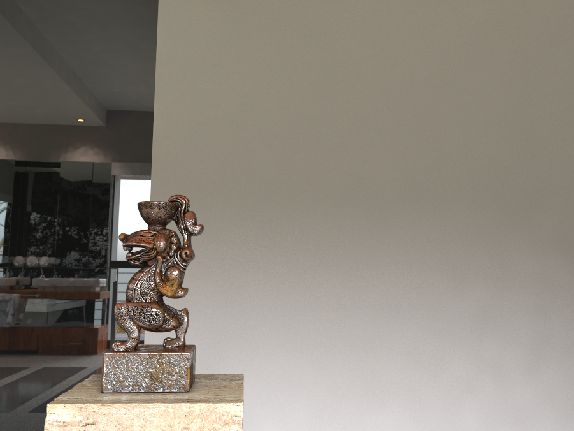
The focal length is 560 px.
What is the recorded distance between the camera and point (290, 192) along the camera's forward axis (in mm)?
2816

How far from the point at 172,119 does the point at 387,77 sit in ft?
3.68

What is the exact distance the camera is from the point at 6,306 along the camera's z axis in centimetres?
266

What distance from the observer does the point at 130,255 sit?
1.11 meters

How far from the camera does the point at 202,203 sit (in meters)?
2.78

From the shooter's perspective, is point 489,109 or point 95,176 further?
point 489,109

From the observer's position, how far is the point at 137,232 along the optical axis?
3.67ft

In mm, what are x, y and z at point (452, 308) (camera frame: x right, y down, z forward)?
(828, 467, 2813)

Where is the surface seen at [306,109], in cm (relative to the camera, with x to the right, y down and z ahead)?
(10, -54, 287)

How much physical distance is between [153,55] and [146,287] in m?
2.01

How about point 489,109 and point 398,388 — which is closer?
point 398,388

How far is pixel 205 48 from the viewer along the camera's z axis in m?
2.86

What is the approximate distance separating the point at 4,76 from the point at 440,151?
2.20 m

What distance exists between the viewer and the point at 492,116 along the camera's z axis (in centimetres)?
293

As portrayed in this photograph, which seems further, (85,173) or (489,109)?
(489,109)

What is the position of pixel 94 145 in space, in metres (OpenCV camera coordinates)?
(-0.94, -0.34, 2.77)

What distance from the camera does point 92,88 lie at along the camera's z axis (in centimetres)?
280

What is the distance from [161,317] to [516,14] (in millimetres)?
2734

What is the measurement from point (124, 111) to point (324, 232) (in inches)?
45.4

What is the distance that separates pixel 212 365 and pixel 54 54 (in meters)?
1.71

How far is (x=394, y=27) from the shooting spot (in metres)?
2.95
